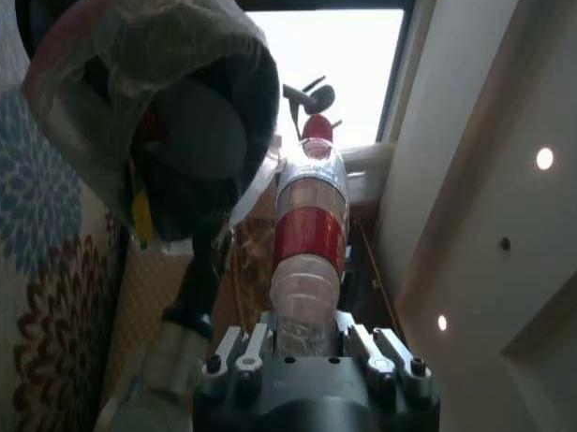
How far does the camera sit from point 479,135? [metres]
2.333
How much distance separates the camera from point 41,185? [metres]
0.737
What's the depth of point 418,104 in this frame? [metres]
2.929
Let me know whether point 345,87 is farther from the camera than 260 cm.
yes
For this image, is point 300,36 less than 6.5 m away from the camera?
yes
